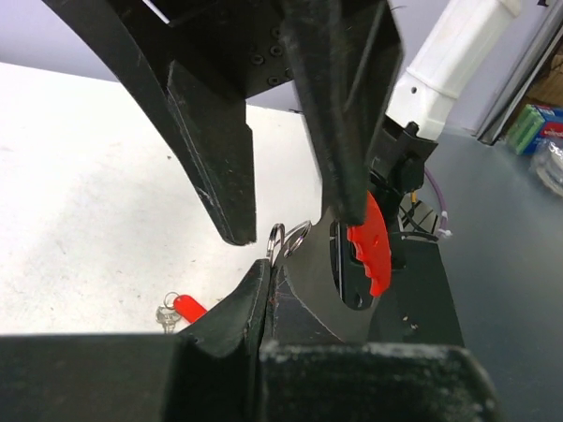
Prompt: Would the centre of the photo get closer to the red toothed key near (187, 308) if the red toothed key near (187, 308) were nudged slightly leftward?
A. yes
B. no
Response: B.

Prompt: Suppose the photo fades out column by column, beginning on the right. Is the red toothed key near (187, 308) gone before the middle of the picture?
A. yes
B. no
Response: B.

